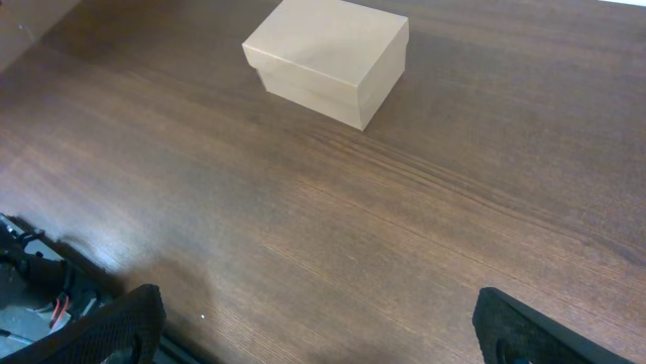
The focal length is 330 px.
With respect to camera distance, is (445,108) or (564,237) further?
(445,108)

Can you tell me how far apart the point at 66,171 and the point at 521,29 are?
0.809 metres

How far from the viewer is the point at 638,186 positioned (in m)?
0.390

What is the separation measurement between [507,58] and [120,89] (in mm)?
700

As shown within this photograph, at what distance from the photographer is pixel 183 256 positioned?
1.499 ft

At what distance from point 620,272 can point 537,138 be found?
0.601 feet

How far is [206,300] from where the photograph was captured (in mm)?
423

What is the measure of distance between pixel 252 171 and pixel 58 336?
0.441m

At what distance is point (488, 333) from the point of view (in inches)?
3.47

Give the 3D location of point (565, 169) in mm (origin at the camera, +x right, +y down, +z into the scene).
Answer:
(315, -15, 415)

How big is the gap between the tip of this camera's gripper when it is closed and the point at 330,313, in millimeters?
319

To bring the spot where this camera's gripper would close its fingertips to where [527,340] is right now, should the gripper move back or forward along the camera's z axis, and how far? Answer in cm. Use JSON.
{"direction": "back", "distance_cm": 2.3}

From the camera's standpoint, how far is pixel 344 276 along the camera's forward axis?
1.328 feet

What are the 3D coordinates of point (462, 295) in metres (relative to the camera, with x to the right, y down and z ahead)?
(0.163, 0.131, 0.372)

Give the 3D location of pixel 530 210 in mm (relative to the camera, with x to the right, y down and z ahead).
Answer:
(259, 36, 400)

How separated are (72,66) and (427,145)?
759 millimetres

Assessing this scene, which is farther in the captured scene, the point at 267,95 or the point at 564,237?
the point at 267,95

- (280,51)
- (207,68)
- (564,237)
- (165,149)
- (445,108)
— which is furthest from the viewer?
(207,68)

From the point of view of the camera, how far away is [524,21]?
1.758 ft

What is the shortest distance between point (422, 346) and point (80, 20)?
99.2 cm

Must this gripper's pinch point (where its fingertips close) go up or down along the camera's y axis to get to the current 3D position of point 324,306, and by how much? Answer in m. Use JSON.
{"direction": "down", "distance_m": 0.116}

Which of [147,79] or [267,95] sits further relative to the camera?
[147,79]

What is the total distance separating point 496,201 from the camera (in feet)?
1.353

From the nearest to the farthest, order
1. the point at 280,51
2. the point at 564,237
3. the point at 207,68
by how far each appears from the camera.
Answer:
the point at 564,237 → the point at 280,51 → the point at 207,68

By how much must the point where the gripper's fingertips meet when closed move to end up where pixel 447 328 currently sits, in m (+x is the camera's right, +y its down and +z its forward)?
(0.141, 0.128, 0.265)

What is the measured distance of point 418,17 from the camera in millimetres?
583

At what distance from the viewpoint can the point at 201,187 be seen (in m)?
0.503
